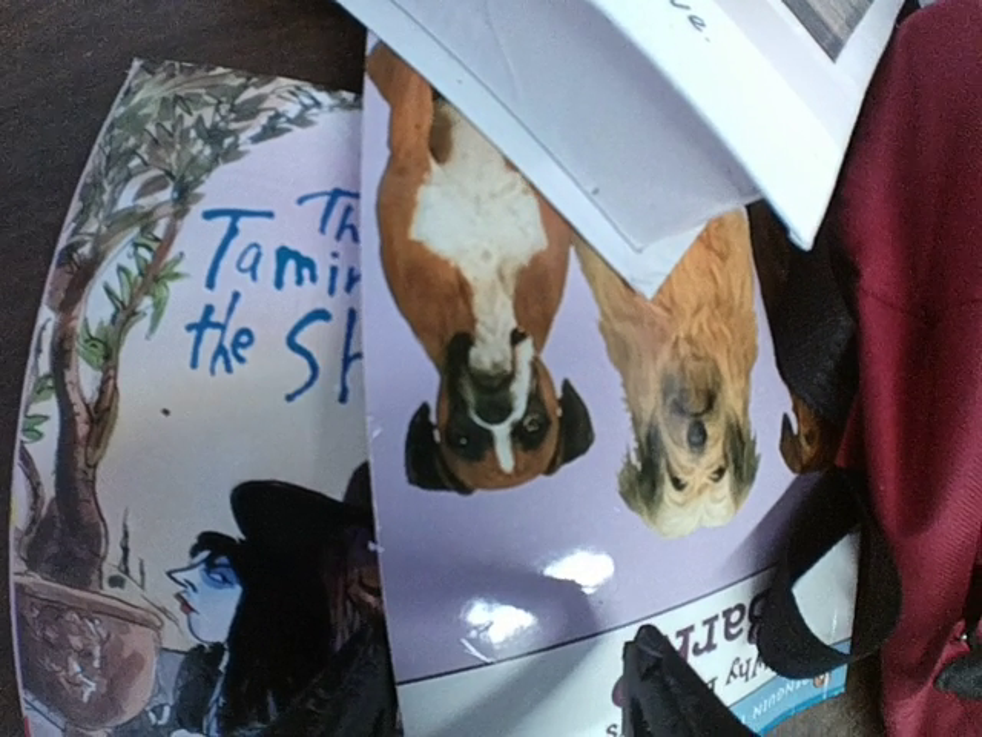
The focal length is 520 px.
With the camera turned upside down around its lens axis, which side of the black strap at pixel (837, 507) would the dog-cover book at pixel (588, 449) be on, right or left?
right
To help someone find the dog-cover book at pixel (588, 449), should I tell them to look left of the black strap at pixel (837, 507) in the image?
yes
